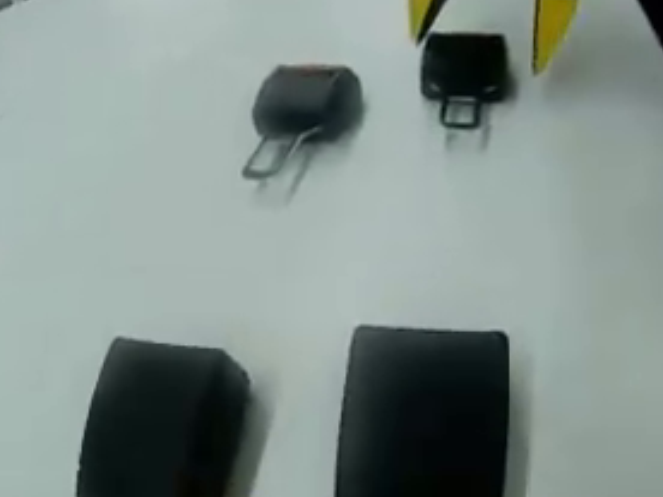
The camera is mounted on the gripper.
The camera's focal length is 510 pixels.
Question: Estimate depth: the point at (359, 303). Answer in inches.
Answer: Seen from the camera, the point at (359, 303) lies at a depth of 8.3 inches.

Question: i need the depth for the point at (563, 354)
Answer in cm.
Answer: The distance between the lens and the point at (563, 354) is 18.0 centimetres.

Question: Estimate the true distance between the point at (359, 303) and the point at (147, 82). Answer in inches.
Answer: The vector from the point at (359, 303) to the point at (147, 82) has a length of 10.9 inches.

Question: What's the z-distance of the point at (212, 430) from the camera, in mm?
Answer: Along the camera's viewing axis, the point at (212, 430) is 161 millimetres out.

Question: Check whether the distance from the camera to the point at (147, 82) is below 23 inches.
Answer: yes

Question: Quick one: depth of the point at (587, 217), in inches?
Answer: The distance between the lens and the point at (587, 217) is 8.6 inches.

